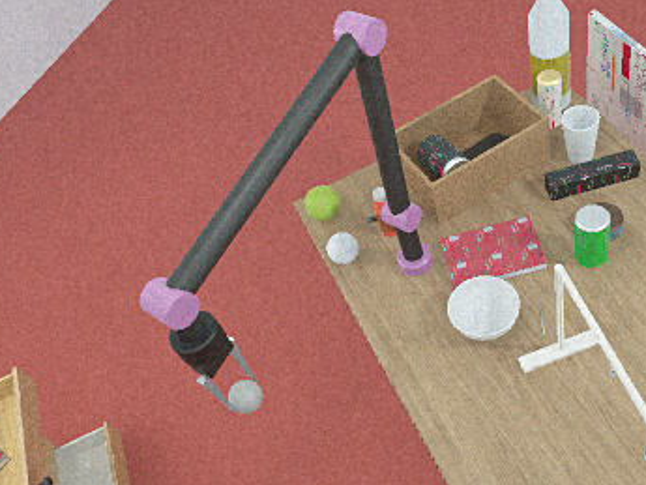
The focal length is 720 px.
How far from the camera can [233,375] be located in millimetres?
2348

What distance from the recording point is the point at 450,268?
56.61 inches

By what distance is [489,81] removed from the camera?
5.286 ft

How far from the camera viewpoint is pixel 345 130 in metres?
2.947

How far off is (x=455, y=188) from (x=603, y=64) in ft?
1.813

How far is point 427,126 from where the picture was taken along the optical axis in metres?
1.613

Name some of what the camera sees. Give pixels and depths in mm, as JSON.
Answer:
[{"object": "bowl", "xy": [484, 308], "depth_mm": 1374}, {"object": "box", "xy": [592, 175], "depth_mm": 1453}, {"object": "can", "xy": [551, 96], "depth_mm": 1554}]

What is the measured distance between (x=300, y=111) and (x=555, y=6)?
731 mm

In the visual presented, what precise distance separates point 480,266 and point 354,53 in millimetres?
544

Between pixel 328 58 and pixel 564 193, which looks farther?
pixel 564 193

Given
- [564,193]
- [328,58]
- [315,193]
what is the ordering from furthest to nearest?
[315,193]
[564,193]
[328,58]

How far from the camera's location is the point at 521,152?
1.512 meters

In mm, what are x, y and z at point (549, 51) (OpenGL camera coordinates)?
(492, 417, -1533)

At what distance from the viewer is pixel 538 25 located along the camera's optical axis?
149.9cm

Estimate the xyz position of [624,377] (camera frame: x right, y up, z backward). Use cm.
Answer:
(41.0, -18.3, -92.9)

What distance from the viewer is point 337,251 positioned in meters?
1.503

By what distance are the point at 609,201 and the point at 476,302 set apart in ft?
1.219

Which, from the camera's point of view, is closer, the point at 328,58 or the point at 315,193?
the point at 328,58
